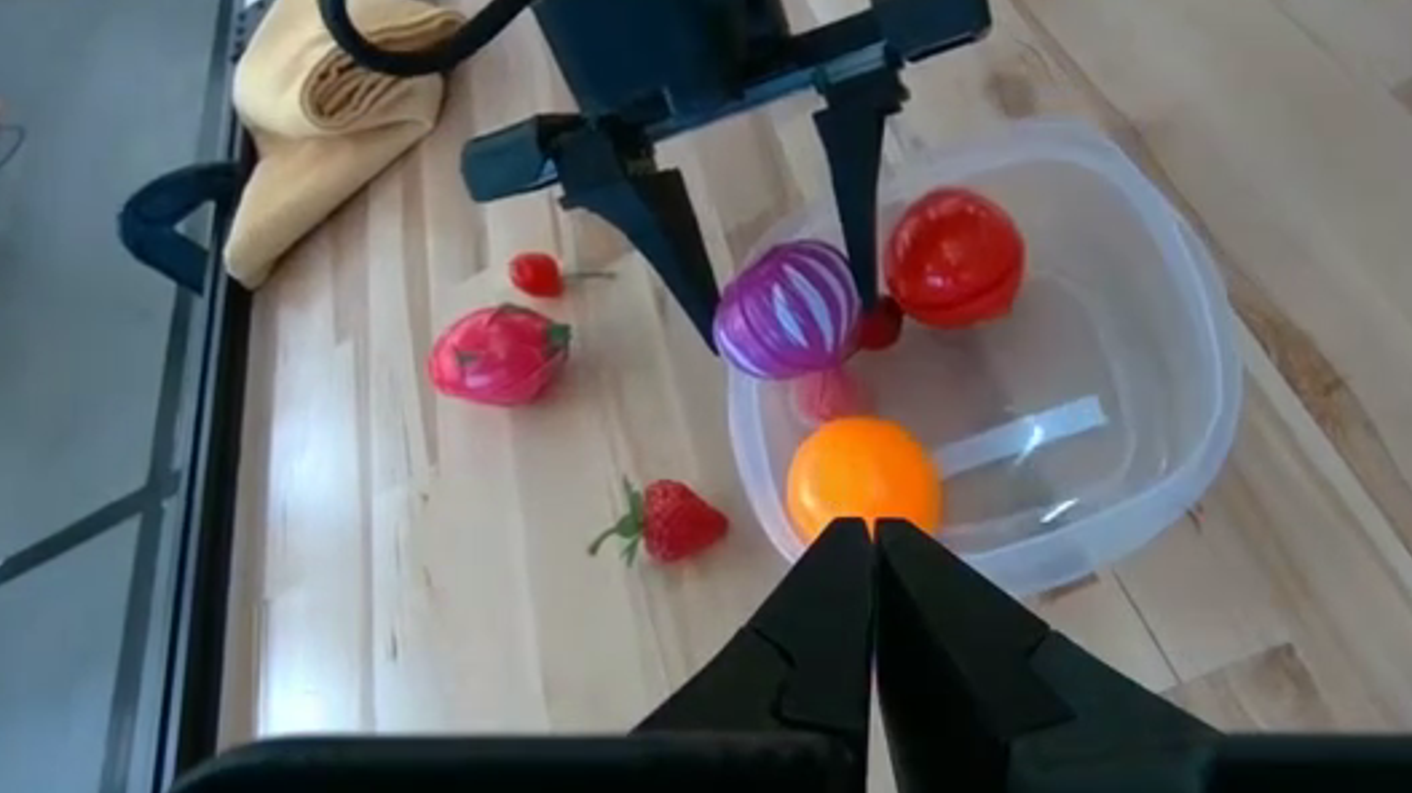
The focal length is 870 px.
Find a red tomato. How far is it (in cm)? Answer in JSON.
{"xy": [955, 250], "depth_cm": 30.0}
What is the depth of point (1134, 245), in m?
0.336
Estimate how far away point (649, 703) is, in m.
0.330
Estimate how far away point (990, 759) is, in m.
0.061
